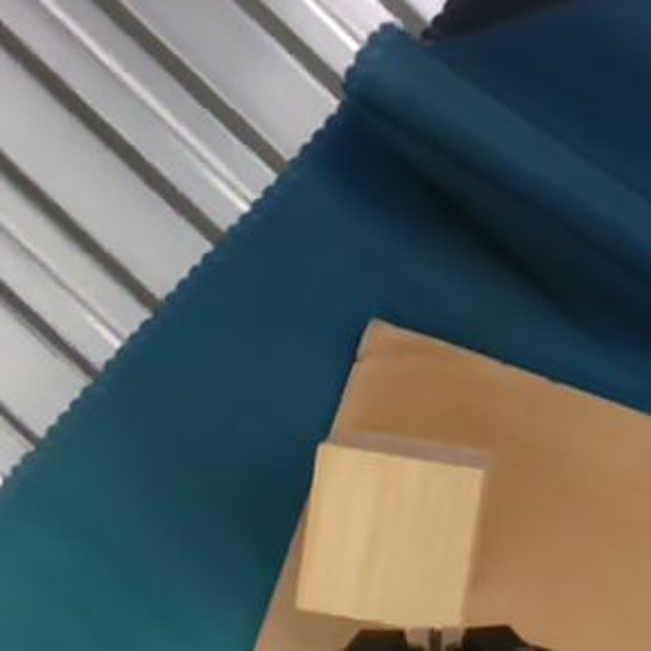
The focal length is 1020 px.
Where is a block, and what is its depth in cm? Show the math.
Location: (396, 498)
Edges: (308, 517), (476, 543)
Size in the image = √((476 − 308)² + (543 − 517)²) = 170 px
Real size ≈ 6.0 cm
Depth = focal length × real size ÷ size in the image = 1020 × 6.0 ÷ 170 = 36.0 cm
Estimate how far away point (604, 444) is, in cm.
40.7
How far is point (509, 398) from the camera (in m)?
0.409
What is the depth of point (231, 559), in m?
0.428
